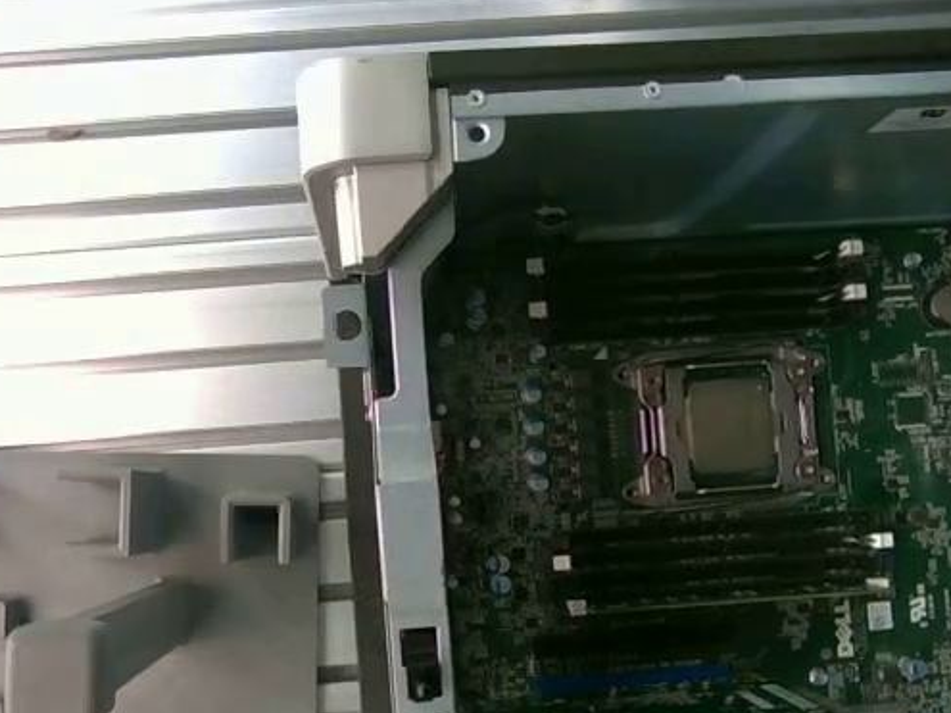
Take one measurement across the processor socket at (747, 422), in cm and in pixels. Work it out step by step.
Physical size ≈ 8.4 cm
Edge pixels: (639, 432), (815, 417)
Size in the image = √((815 − 639)² + (432 − 417)²) = 177 px
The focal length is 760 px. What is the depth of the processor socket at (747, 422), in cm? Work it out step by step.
Distance from the camera = focal length × physical size / size in the image = 760 × 8.4 / 177 = 36.1 cm
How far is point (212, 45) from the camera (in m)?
0.380
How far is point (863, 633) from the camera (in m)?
0.359
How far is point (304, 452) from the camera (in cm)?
37.5
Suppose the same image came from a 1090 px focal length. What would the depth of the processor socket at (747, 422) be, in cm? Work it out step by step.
Distance from the camera = focal length × physical size / size in the image = 1090 × 8.4 / 177 = 51.7 cm
